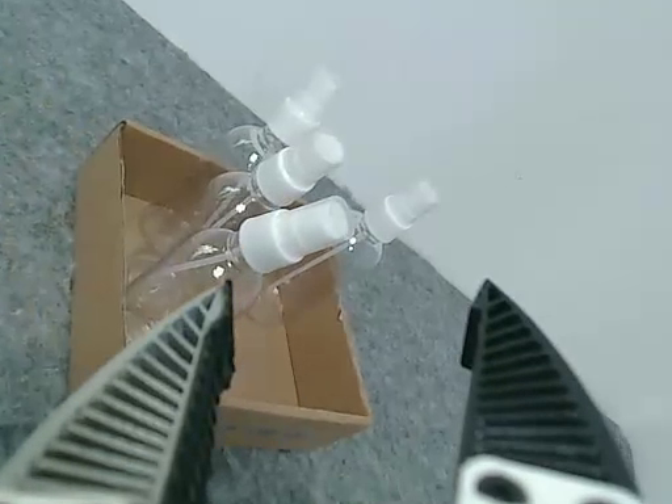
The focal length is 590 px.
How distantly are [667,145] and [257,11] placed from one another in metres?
0.39

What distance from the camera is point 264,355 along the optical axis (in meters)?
0.43

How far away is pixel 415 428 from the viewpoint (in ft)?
1.72

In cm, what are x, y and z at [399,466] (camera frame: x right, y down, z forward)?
(5.0, 17.1, 48.4)

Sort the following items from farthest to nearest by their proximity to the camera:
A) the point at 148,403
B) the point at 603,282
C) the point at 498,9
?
the point at 603,282 → the point at 498,9 → the point at 148,403

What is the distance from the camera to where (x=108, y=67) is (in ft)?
1.44

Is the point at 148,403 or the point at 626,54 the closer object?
the point at 148,403

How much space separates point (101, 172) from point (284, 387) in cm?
19.4

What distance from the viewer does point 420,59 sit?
535 millimetres

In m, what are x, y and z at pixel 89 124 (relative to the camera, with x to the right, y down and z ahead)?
(-0.171, -0.089, 0.401)

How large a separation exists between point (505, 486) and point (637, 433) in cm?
90.7

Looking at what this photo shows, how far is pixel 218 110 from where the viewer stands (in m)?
0.51

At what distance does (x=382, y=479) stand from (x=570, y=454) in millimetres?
401

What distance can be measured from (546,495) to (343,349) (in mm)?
346

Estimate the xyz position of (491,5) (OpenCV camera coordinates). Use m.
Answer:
(0.128, -0.203, 0.492)

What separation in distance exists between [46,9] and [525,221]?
48.8 centimetres

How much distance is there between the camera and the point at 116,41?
459 millimetres

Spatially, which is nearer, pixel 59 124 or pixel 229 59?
pixel 59 124

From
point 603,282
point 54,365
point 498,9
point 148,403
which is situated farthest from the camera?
point 603,282

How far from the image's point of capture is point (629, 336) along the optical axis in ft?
2.43

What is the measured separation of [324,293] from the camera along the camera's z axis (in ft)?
1.47

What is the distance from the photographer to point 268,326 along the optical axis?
1.477 feet

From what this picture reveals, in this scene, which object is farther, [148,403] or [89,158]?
[89,158]
